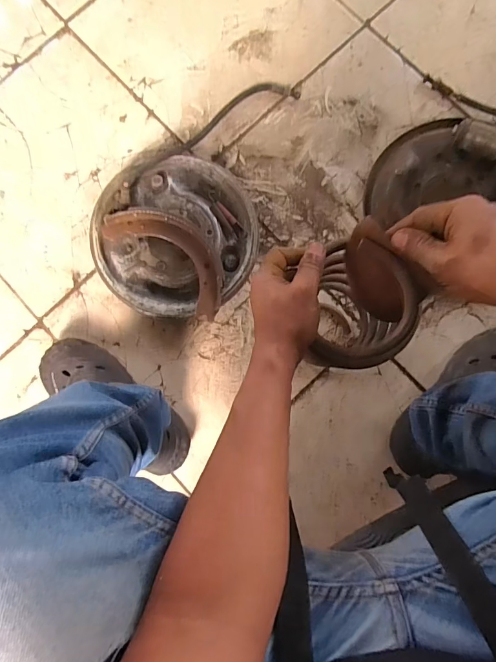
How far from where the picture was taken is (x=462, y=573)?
0.30 m

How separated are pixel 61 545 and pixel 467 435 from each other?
1.529ft

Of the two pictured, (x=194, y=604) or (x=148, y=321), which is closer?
(x=194, y=604)

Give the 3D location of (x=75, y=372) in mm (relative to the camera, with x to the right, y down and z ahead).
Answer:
(-274, 65, 627)

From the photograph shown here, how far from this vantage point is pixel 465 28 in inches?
27.90

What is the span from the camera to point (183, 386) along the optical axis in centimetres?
67.3

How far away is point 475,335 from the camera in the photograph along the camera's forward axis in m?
0.65

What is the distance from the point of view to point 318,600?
320 millimetres

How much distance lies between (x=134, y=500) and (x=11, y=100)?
0.79 metres

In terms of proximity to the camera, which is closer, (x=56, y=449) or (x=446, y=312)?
(x=56, y=449)

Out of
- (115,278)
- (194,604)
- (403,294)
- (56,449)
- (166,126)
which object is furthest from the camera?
(166,126)

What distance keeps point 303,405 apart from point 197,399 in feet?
0.59

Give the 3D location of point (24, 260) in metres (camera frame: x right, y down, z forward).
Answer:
(-0.398, -0.125, 0.704)

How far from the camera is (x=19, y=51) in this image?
733 millimetres

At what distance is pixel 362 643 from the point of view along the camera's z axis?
30.0cm

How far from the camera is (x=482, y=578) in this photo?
0.964 ft

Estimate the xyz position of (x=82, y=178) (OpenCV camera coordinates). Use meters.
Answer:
(-0.299, -0.277, 0.715)

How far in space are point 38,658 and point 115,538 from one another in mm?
70

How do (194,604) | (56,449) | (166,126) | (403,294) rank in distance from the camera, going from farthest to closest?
(166,126), (403,294), (56,449), (194,604)

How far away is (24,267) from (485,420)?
0.76 m

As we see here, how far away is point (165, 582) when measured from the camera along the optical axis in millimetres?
259

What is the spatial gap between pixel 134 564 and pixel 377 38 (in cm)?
87.9

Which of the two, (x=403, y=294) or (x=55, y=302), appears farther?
(x=55, y=302)
